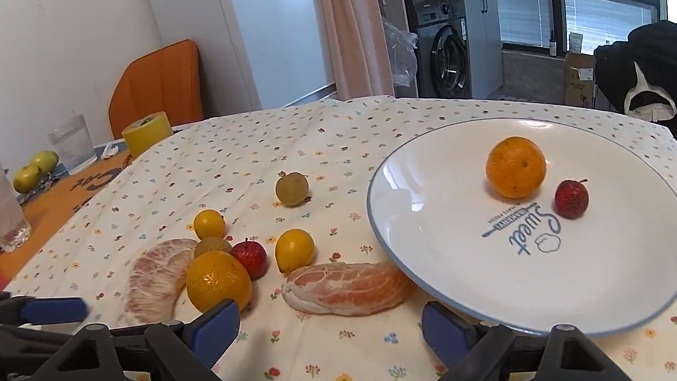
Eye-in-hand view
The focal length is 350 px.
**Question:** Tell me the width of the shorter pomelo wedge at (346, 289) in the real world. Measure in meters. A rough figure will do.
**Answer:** About 0.03 m across.

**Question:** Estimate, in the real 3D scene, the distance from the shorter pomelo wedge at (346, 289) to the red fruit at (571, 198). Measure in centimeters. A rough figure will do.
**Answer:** I'd say 16 cm.

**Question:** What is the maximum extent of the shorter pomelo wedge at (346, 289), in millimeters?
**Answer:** Around 71 mm, longest side.

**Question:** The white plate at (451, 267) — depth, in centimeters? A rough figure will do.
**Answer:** 19 cm.

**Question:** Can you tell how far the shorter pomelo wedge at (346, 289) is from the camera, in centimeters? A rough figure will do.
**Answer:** It's 17 cm away.

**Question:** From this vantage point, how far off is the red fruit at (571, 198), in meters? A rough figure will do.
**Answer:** It's about 0.19 m away.

